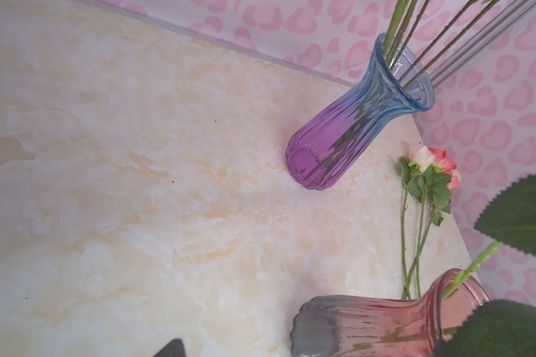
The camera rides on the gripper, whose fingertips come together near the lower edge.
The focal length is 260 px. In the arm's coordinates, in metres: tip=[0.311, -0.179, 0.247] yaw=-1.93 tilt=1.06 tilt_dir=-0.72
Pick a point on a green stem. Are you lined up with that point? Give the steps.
Green stem: at (464, 275)
Where the gripper would land if lowered straight down: (180, 355)
Offset right in the image ~ 0.165 m
Offset up in the image ~ 0.052 m
Image right, in the arm's axes = (cos(yaw), sin(yaw)) = (cos(-1.93), sin(-1.93)) = (-0.352, -0.936)
Image up, in the arm's axes = (-sin(yaw), cos(yaw)) = (0.936, -0.352)
Move = offset right * image right + offset up * image up = 0.165 * (-0.352, -0.936) + 0.052 * (0.936, -0.352) = (-0.009, -0.173) m
Target = tip + move = (0.311, -0.179) + (-0.009, -0.173) = (0.302, -0.352) m
Distance to move = sqrt((-0.009)**2 + (-0.173)**2) = 0.173 m
Lined up (within 0.02 m)? 0.173 >= 0.02, so no
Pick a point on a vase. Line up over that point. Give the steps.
Vase: at (332, 140)
Where the gripper would land if lowered straight down: (180, 355)
Offset right in the image ~ 0.131 m
Offset up in the image ~ 0.254 m
Image right, in the arm's axes = (cos(yaw), sin(yaw)) = (cos(-1.93), sin(-1.93)) = (-0.352, -0.936)
Image up, in the arm's axes = (-sin(yaw), cos(yaw)) = (0.936, -0.352)
Move = offset right * image right + offset up * image up = 0.131 * (-0.352, -0.936) + 0.254 * (0.936, -0.352) = (0.192, -0.212) m
Target = tip + move = (0.311, -0.179) + (0.192, -0.212) = (0.503, -0.391) m
Distance to move = sqrt(0.192**2 + (-0.212)**2) = 0.286 m
Lined up to begin with (within 0.02 m)? 0.286 >= 0.02, so no
